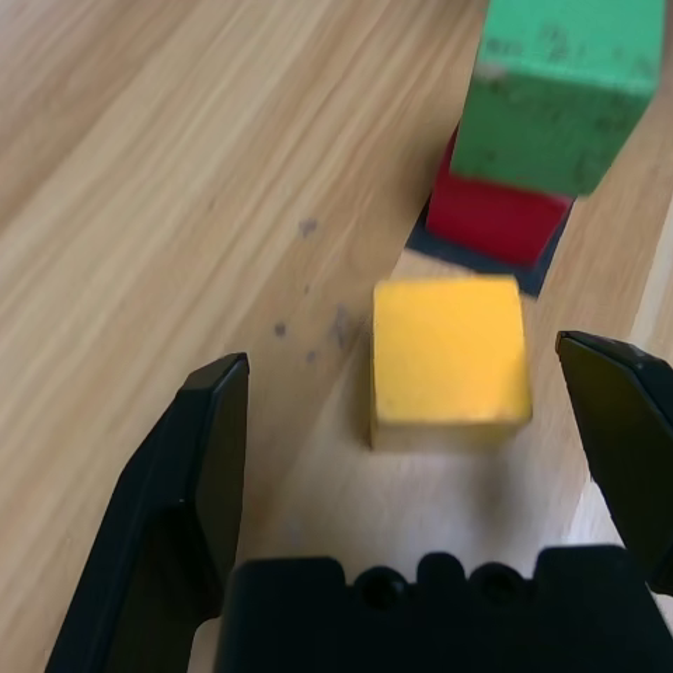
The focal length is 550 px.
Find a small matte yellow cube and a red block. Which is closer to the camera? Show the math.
Small matte yellow cube: pixel (450, 379), depth ≈ 13.1 cm
Red block: pixel (506, 223), depth ≈ 16.7 cm
Depths: 13.1 < 16.7
Answer: small matte yellow cube
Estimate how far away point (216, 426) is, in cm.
9.3
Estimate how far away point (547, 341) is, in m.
0.18
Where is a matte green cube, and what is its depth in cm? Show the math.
Location: (565, 77)
Edges: (474, 72), (646, 104)
Apparent size = √((646 − 474)² + (104 − 72)²) = 175 px
Real size ≈ 3.7 cm
Distance from the camera = focal length × real size / apparent size = 550 × 3.7 / 175 = 11.6 cm
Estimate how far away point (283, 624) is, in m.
0.06
